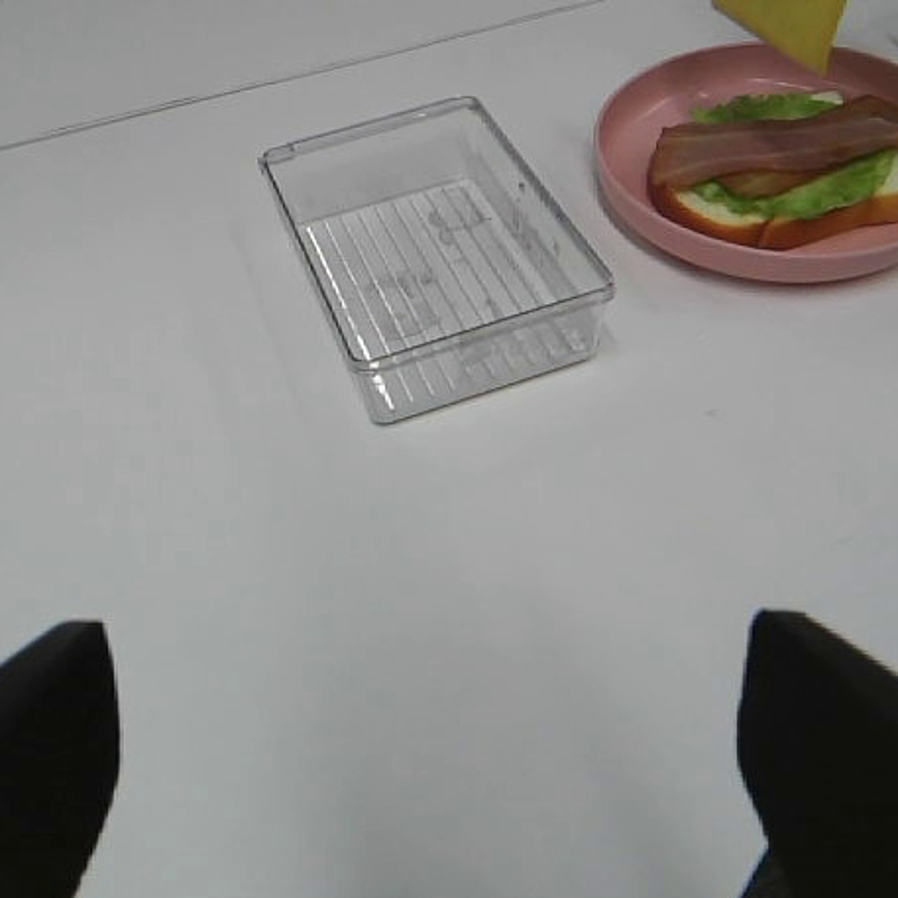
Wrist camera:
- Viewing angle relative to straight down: 40 degrees
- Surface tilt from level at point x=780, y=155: 9 degrees
